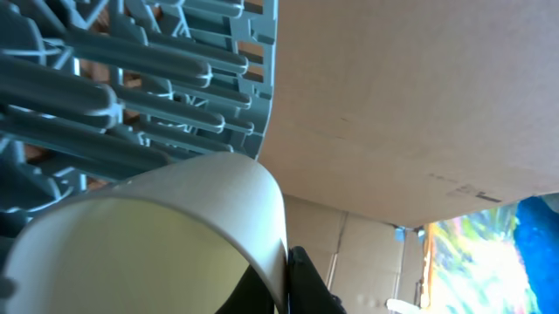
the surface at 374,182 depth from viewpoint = 92.9 cm
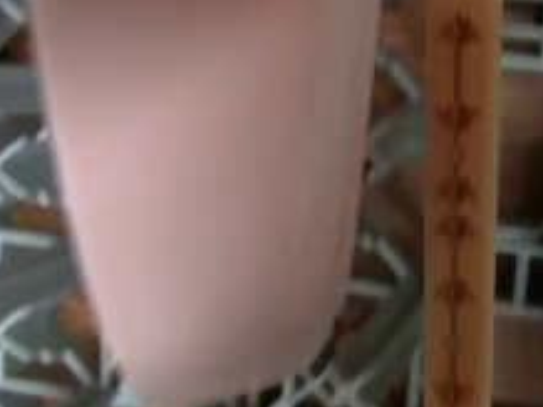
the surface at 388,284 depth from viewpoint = 24.1 cm
